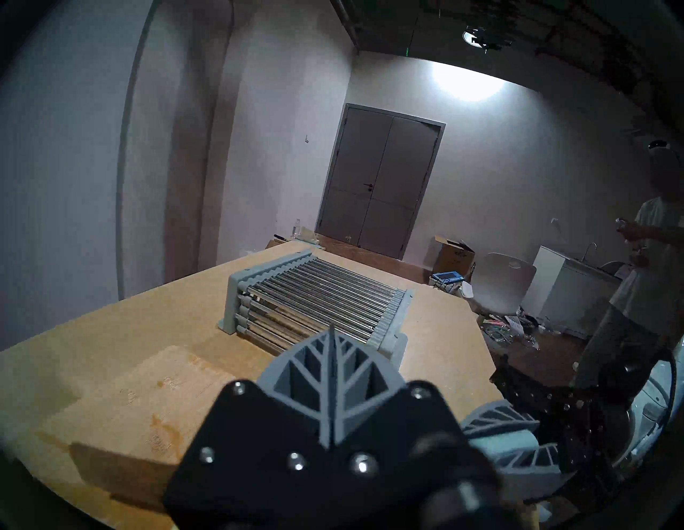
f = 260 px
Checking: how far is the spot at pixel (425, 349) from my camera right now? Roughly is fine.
0.5 m
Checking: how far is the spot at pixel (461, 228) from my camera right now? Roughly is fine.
3.8 m
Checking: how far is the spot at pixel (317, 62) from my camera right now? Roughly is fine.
2.8 m
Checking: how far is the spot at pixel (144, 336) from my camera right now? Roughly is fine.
0.3 m
